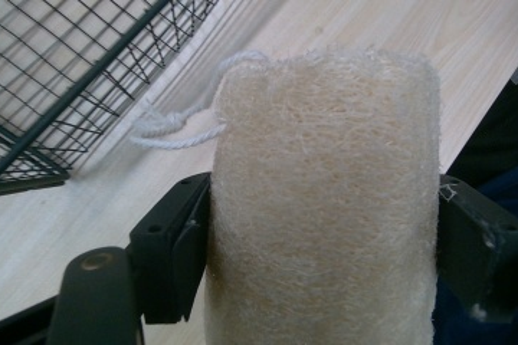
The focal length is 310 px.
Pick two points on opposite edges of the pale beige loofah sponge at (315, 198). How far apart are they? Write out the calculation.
Real size ≈ 5.8 cm
Edge pixels: (212, 198), (436, 198)
Size in the image = 436 − 212 = 224 px
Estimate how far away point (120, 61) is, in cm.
18.6
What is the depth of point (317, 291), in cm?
7.2
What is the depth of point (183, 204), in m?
0.077
